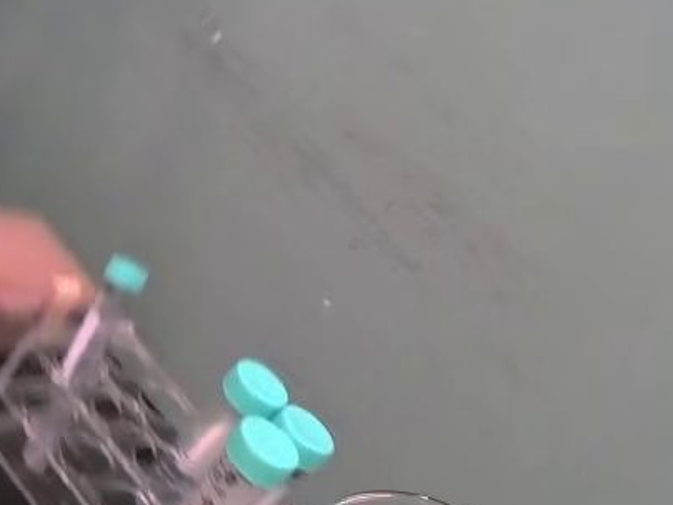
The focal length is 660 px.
### How far does pixel (x=485, y=289) lie from the point of view of this shot (millimetres)? Format: JSON
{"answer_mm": 650}

### Determine whether pixel (x=37, y=282) is positioned at a distance of less than 160 millimeters from the camera. Format: JSON
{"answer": false}

### Which is closer to where the photo was taken from, pixel (x=637, y=229) or pixel (x=378, y=69)? Format: JSON
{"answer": "pixel (x=637, y=229)"}

### Depth to pixel (x=652, y=405), please. Answer in millimetres. Format: JSON
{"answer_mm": 584}

### How far is pixel (x=37, y=282) away from pixel (x=378, y=69) (millimetres)? Format: JSON
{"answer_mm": 435}

### Camera distance of pixel (x=533, y=177) (millimetres)? Format: JSON
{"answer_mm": 637}

### What's the distance from my viewpoint to pixel (x=470, y=327) (millimetres)? Format: JSON
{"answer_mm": 654}

### Calculate the distance from pixel (x=652, y=405) to pixel (x=637, y=229). Answer in millimetres. Format: JSON
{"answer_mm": 161}

